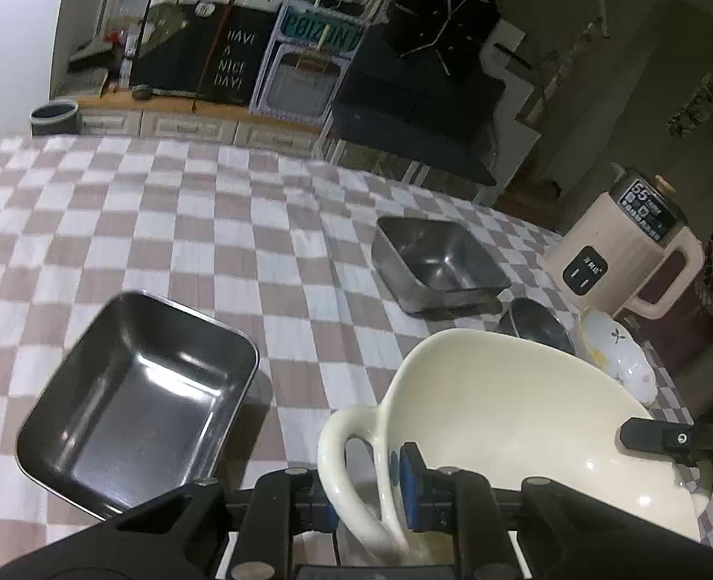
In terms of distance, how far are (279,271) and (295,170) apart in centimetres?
19.1

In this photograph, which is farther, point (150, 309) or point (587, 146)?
point (587, 146)

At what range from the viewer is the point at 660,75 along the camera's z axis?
198.2 cm

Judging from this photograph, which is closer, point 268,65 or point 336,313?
point 336,313

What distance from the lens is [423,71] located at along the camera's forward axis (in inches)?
68.45

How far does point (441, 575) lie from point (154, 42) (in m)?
2.104

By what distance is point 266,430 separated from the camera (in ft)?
0.810

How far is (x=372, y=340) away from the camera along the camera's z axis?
34.1 cm

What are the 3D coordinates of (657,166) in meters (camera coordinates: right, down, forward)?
(1.883, -0.886, 2.045)

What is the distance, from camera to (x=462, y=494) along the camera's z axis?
0.083 m

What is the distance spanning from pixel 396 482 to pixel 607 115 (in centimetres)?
314.8

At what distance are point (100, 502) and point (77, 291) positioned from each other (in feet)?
0.543

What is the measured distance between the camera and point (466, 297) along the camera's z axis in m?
0.389

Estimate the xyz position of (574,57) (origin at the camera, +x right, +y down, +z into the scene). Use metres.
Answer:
(1.159, -1.352, 1.798)

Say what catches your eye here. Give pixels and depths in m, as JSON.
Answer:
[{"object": "cream bowl", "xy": [514, 429], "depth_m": 0.196}]

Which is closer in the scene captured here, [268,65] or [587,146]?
[268,65]

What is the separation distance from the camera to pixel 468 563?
5.4 centimetres

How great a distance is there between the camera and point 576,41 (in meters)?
1.725
